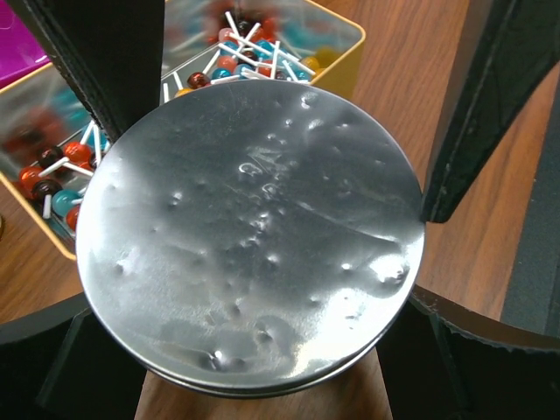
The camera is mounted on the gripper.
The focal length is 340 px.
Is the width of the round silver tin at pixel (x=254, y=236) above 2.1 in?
Yes.
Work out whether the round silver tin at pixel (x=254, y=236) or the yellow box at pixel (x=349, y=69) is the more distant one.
The yellow box is further away.
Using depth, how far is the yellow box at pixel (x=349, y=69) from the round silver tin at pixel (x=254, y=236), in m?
About 0.153 m.
